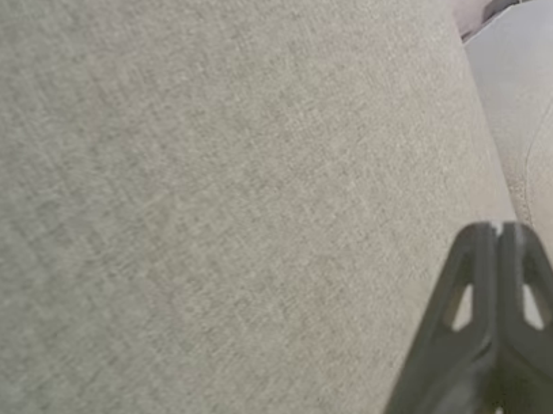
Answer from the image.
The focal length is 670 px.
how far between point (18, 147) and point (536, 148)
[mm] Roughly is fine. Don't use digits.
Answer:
five hundred ninety-six millimetres
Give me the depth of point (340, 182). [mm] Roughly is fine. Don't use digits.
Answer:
two hundred twenty millimetres
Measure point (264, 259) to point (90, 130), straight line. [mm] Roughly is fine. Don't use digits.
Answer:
fifty-five millimetres
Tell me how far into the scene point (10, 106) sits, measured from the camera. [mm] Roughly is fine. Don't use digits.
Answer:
one hundred forty-one millimetres
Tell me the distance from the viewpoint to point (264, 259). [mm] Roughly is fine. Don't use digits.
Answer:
one hundred eighty-six millimetres
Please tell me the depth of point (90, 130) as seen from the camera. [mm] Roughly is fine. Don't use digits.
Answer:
one hundred fifty-three millimetres
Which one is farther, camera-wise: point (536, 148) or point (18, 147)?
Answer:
point (536, 148)
